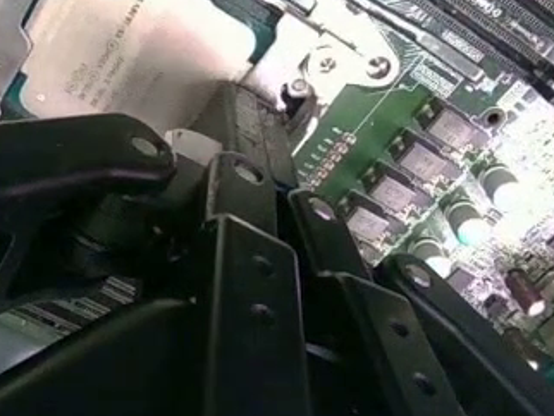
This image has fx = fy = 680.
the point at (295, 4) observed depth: 15 cm
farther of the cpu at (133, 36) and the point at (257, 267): the cpu at (133, 36)
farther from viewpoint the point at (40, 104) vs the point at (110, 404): the point at (40, 104)
